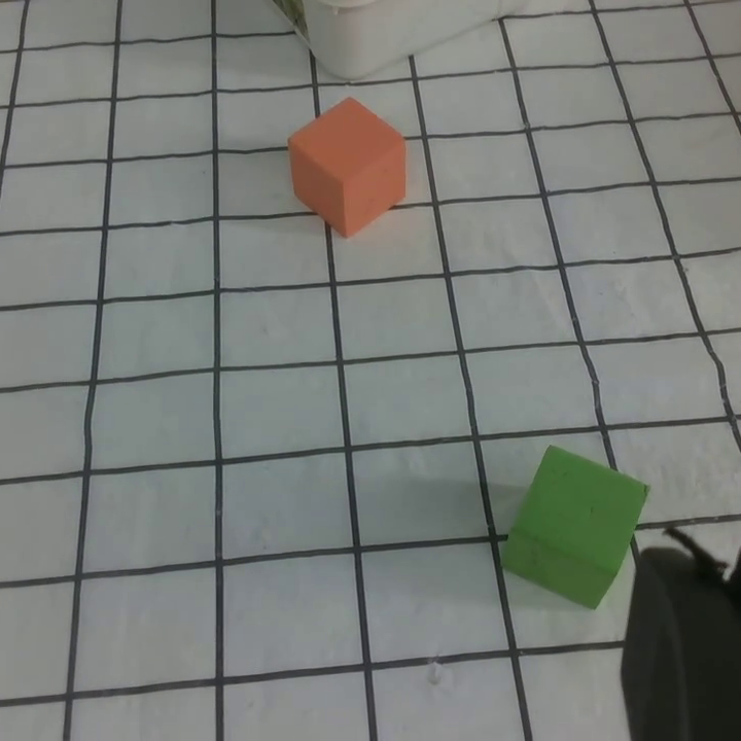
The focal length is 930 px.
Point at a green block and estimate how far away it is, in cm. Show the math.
Pixel: (575, 525)
Edge pixels: (547, 589), (601, 465)
Size in the image = √((601 - 547)² + (589 - 465)²) = 135 px
Actual size ≈ 4.6 cm
Depth = focal length · actual size / size in the image = 930 · 4.6 / 135 = 31.7 cm
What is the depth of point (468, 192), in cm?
41.1
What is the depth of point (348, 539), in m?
0.33
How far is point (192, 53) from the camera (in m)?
0.46
